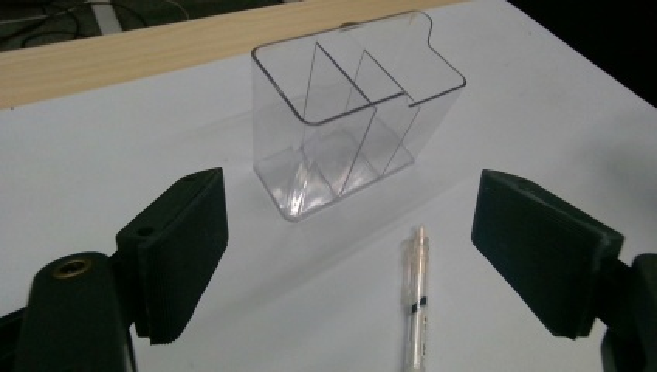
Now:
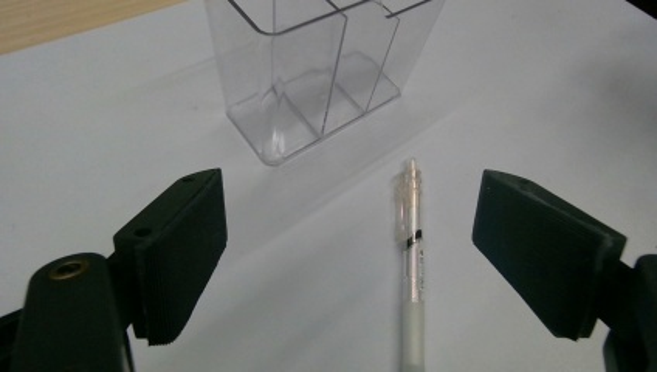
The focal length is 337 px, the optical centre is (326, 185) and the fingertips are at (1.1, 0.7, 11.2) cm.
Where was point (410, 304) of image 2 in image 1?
[411, 369]
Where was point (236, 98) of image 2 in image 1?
[264, 153]
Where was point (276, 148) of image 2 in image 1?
[296, 204]
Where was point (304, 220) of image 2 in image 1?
[317, 277]
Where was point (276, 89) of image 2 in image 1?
[304, 149]
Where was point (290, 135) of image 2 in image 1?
[310, 193]
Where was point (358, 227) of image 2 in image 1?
[367, 287]
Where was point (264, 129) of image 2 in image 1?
[287, 185]
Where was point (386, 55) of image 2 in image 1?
[406, 132]
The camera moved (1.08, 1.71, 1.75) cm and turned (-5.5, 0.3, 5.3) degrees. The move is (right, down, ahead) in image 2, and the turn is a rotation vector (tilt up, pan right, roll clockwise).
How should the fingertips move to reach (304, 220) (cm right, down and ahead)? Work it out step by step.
In image 1: (317, 277)
Lens distortion: small
With the camera's turn undone = (317, 277) rotated by (5.5, -0.3, -5.3) degrees = (322, 244)
Disparity in y = 244 - 220 = 24 px
Pixels from centre = 244 - 185 = 59 px
Depth = (focal length * move down - pixels from centre * move ahead) / disparity = (337 * 1.71 - 59 * 1.75) / 24 = (576.27 - 103.25) / 24 = 473.02 / 24 = 19.7 cm
Right of the camera = (x - centre x) * depth / focal length = (304 - 326) * 19.7 / 337 = -1.3 cm
Down from the camera = (y - centre y) * depth / focal length = (220 - 185) * 19.7 / 337 = 2.0 cm
From the fingertips = (right, down, depth) - fingertips = (-1.3, 2.0, 19.7) - (1.1, 0.7, 11.2) = (-2.4, 1.3, 8.5) cm
Between the fingers? no
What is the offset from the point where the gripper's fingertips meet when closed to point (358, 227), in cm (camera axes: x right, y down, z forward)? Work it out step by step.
In image 1: (367, 287)
Lens distortion: small
With the camera's turn undone = (367, 287) rotated by (5.5, -0.3, -5.3) degrees = (372, 249)
Disparity in y = 249 - 227 = 22 px
Pixels from centre = 249 - 185 = 64 px
Depth = (focal length * move down - pixels from centre * move ahead) / disparity = (337 * 1.71 - 64 * 1.75) / 22 = (576.27 - 112) / 22 = 464.27 / 22 = 21.1 cm
Right of the camera = (x - centre x) * depth / focal length = (358 - 326) * 21.1 / 337 = 2.0 cm
Down from the camera = (y - centre y) * depth / focal length = (227 - 185) * 21.1 / 337 = 2.6 cm
From the fingertips = (right, down, depth) - fingertips = (2.0, 2.6, 21.1) - (1.1, 0.7, 11.2) = (0.9, 1.9, 9.9) cm
Between the fingers? no
